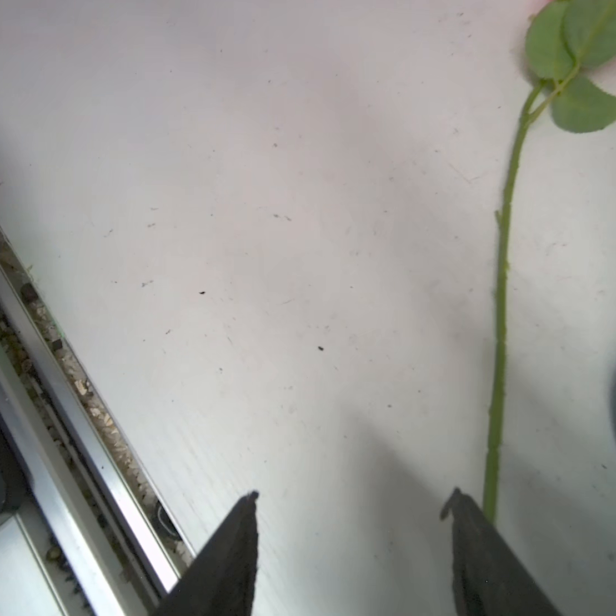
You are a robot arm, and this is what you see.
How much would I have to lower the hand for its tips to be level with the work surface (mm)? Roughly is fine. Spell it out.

Seventy-five millimetres.

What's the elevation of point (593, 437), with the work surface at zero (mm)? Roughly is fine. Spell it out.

Zero millimetres.

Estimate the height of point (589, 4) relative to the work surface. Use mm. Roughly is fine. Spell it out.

Thirty-three millimetres.

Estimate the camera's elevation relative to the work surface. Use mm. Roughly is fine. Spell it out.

One hundred eighty-one millimetres.

